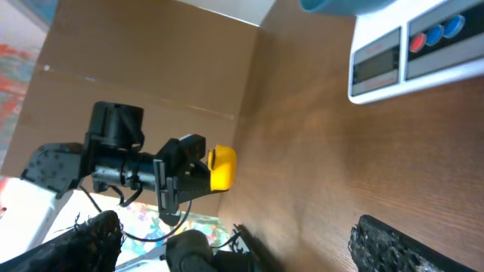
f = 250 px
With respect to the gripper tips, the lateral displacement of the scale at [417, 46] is 15.3 centimeters to the right.
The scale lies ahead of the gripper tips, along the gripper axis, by 15.3 centimeters.
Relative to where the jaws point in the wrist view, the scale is 5.4 centimeters up.
